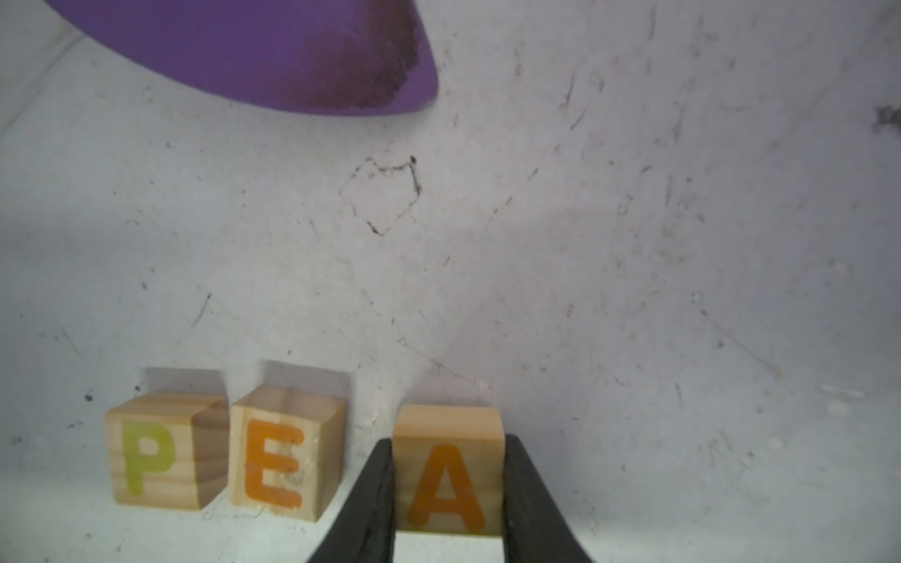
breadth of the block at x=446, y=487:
2.9 centimeters
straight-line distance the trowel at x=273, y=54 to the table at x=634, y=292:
11.4 centimeters
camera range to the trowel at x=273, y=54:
8.0 centimeters
